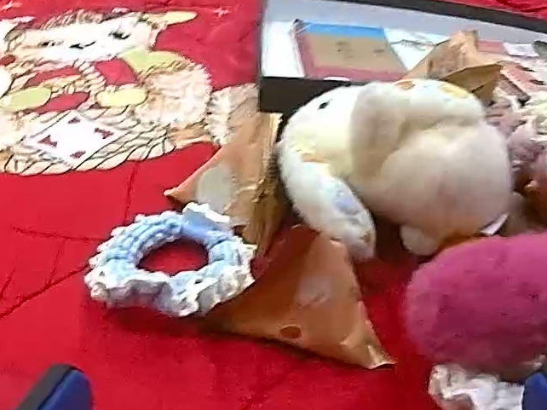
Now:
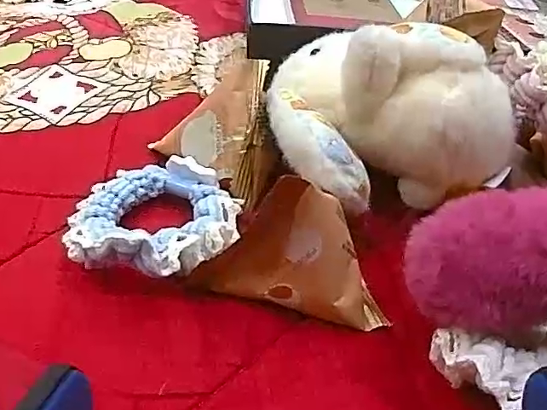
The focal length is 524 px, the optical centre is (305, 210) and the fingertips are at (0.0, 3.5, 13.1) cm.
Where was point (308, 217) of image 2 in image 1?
[317, 263]
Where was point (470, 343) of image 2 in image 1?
[466, 378]
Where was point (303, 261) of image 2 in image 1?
[312, 304]
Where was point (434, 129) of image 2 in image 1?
[433, 180]
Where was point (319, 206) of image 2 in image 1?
[328, 253]
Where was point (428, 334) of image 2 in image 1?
[427, 371]
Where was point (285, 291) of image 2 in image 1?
[295, 331]
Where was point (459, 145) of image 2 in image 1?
[457, 196]
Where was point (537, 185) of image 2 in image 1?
[531, 231]
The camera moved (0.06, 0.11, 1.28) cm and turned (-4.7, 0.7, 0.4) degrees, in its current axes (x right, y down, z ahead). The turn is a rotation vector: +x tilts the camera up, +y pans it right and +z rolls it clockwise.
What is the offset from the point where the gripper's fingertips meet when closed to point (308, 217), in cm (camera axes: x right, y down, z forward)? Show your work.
Match in image 1: (317, 263)
Lens distortion: small
Corrected for the turn = (317, 263) rotated by (4.7, -0.7, -0.4) degrees = (311, 220)
Shift in x = 311 - 308 = 3 px, too small to triangulate
Estimated depth ≈ 14.9 cm
Right of the camera = (x - centre x) × depth / focal length = (308 - 305) × 14.9 / 524 = 0.1 cm
Down from the camera = (y - centre y) × depth / focal length = (217 - 210) × 14.9 / 524 = 0.2 cm
From the fingertips = (right, down, depth) - fingertips = (0.1, 0.2, 14.9) - (0.0, 3.5, 13.1) = (0.1, -3.3, 1.8) cm
Between the fingers? no
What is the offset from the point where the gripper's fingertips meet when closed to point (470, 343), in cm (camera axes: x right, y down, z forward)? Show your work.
Match in image 1: (466, 378)
Lens distortion: too large to triangulate
Estimated depth ≈ 12.7 cm
Right of the camera ≈ 4.3 cm
Down from the camera ≈ 3.4 cm
From the fingertips = (right, down, depth) - fingertips = (4.3, 3.4, 12.7) - (0.0, 3.5, 13.1) = (4.3, -0.1, -0.4) cm
Between the fingers? maybe
